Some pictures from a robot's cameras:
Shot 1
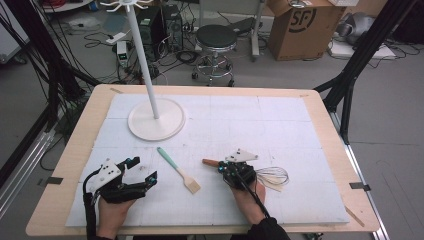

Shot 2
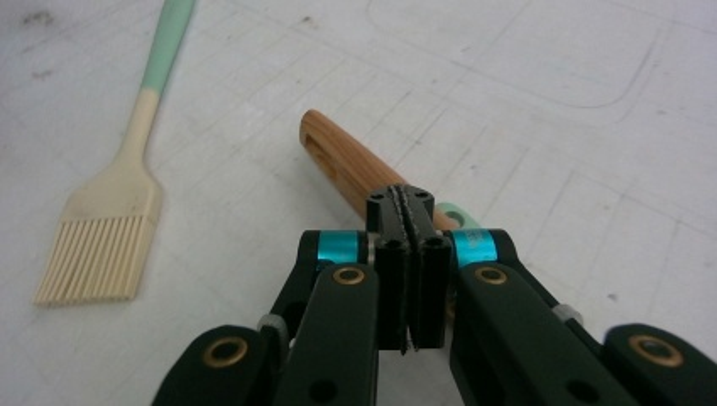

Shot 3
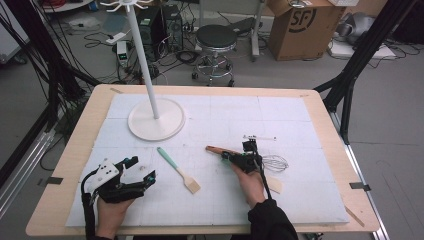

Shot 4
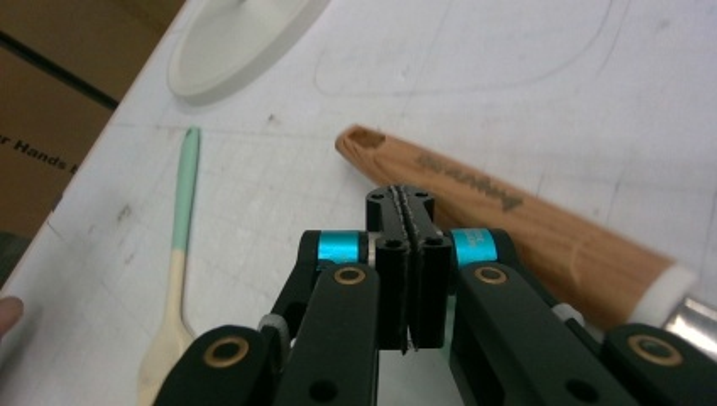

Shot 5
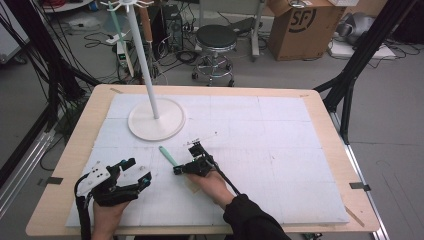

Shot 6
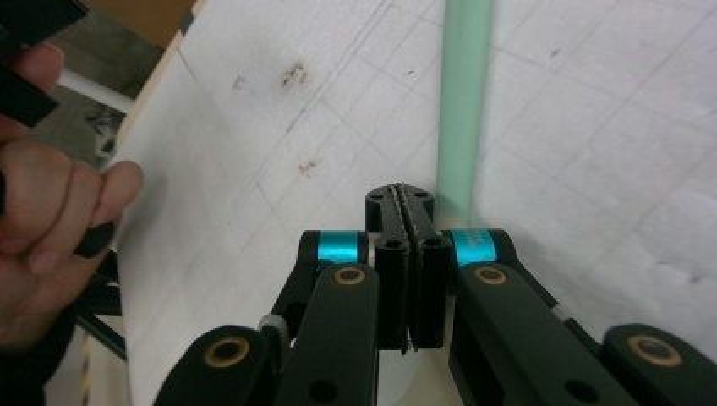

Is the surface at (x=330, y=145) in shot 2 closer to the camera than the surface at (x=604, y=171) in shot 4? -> No.
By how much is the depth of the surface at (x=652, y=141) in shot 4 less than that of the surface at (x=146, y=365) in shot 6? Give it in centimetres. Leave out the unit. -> 8.3
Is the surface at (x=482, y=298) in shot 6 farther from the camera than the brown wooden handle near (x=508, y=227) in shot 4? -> No.
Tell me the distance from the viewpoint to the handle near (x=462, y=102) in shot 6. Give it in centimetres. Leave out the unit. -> 10.8
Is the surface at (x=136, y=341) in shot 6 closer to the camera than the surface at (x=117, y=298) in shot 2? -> No.
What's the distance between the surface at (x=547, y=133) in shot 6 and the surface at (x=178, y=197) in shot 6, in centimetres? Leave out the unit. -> 19.8
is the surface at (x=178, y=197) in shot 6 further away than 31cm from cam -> No.
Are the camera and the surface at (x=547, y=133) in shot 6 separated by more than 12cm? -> No.
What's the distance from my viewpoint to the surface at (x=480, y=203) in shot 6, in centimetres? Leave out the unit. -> 9.9
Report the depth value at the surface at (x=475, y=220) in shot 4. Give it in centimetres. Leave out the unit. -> 9.1
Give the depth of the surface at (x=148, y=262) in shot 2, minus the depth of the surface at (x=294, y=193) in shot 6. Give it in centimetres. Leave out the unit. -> -2.2
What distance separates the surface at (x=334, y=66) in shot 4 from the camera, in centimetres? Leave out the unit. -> 20.3
